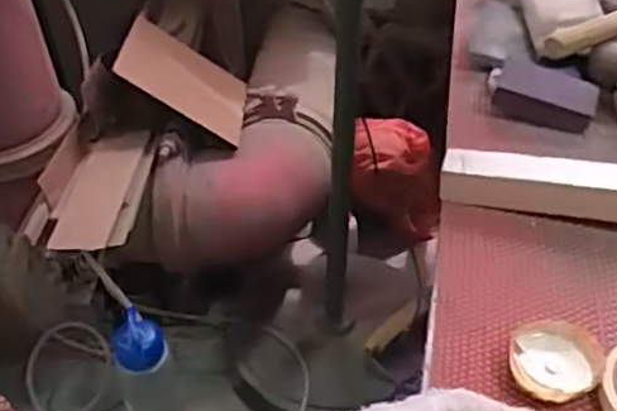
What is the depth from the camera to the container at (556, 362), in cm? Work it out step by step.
Opposite edges: (507, 362), (605, 362)
Physical size across the line of sight ≈ 7.0 cm
Size in the image = 605 - 507 = 98 px
Focal length ≈ 740 px
Distance from the camera = focal length * physical size / size in the image = 740 * 7.0 / 98 = 52.9 cm
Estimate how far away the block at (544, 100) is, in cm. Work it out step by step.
Opposite edges: (488, 80), (597, 107)
Physical size across the line of sight ≈ 11.5 cm
Size in the image = sqrt((597 - 488)^2 + (107 - 80)^2) = 112 px
Distance from the camera = focal length * physical size / size in the image = 740 * 11.5 / 112 = 76.0 cm
